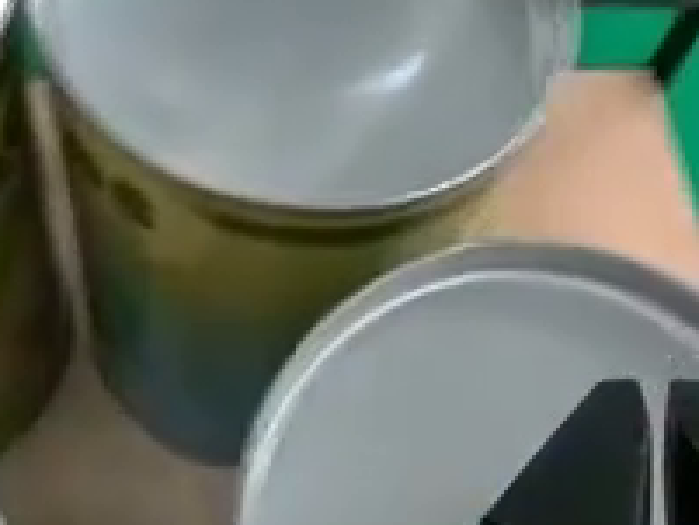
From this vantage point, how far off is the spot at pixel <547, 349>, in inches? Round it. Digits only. 5
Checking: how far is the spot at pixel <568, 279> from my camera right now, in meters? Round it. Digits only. 0.13
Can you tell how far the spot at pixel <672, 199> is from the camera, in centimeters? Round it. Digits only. 25
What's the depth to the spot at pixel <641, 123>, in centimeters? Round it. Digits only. 26
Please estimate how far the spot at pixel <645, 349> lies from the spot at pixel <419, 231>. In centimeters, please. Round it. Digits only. 3
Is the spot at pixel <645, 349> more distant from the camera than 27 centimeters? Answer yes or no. no
